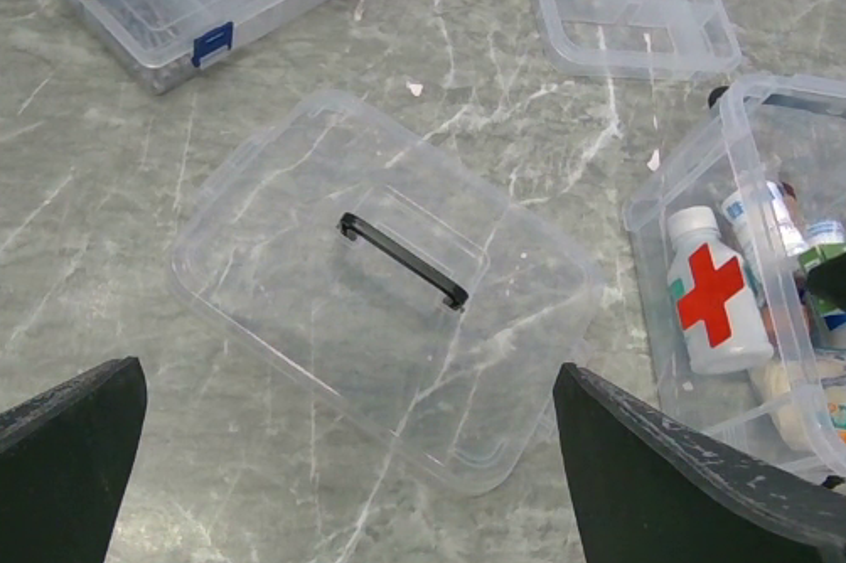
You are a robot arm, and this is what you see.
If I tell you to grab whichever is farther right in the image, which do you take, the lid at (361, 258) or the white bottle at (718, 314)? the white bottle
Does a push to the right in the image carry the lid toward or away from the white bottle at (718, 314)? toward
